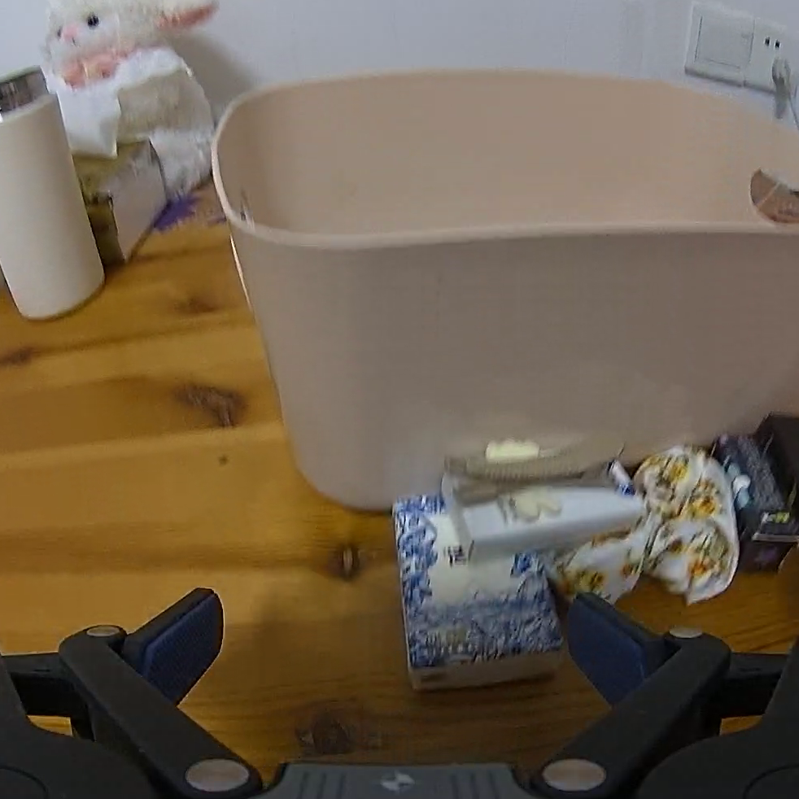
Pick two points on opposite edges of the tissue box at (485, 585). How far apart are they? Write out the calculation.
Physical span ≈ 4.4 cm
Endpoints: (402, 594), (545, 580)
Span in the image = √((545 - 402)² + (594 - 580)²) = 144 px
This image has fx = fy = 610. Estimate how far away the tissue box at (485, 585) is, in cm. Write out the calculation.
Depth = focal length × physical span / span in the image = 610 × 4.4 / 144 = 18.6 cm
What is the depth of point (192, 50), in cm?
46.5
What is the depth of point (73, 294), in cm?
33.3
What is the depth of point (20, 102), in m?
0.246
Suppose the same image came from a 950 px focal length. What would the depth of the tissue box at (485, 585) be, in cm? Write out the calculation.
Depth = focal length × physical span / span in the image = 950 × 4.4 / 144 = 29.0 cm
